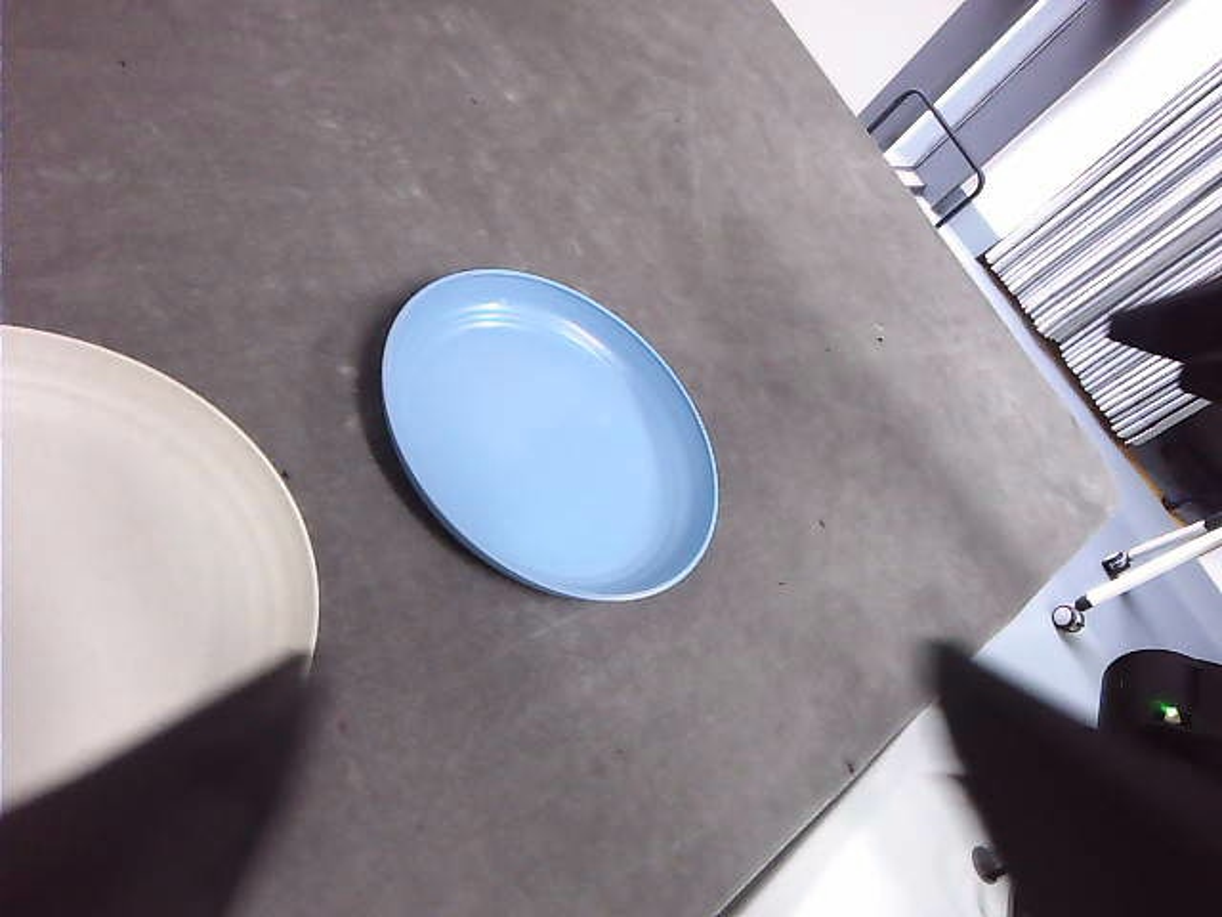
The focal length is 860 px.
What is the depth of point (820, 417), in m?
0.642
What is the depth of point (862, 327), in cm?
75.8
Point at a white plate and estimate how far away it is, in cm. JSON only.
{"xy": [134, 554], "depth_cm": 31.9}
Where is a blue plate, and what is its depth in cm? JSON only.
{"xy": [550, 430], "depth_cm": 46.5}
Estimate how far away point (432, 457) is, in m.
0.407
